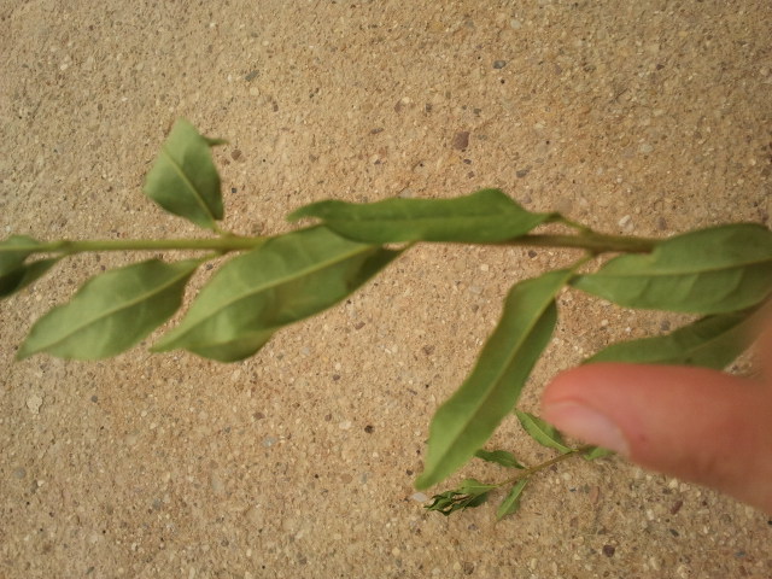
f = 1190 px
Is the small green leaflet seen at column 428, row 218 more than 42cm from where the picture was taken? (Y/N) N.
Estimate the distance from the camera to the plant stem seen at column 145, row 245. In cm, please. I'd estimate 20.5cm.
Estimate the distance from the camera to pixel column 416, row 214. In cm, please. Estimated at 20.1cm.
